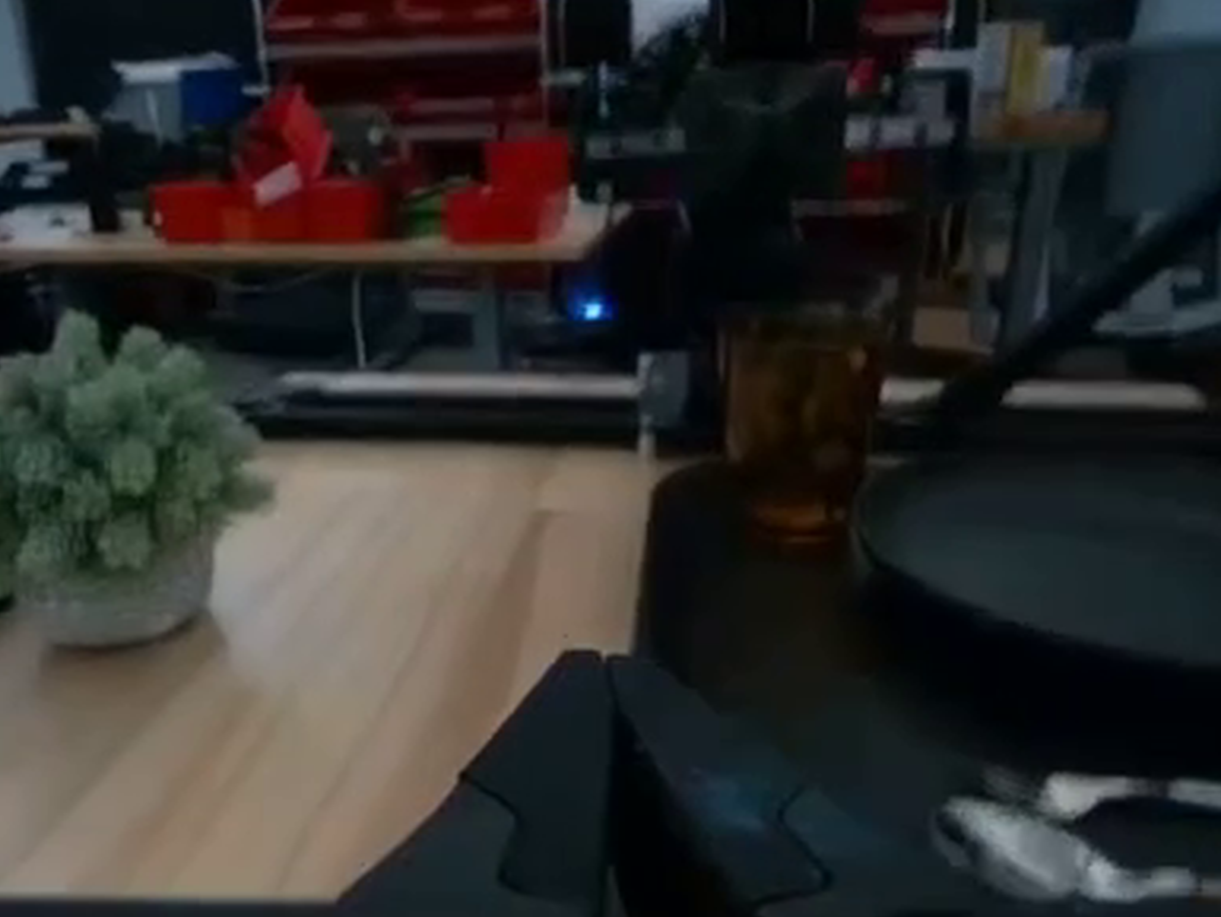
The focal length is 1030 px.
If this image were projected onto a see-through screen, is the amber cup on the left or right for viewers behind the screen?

left

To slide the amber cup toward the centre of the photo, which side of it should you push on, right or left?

right

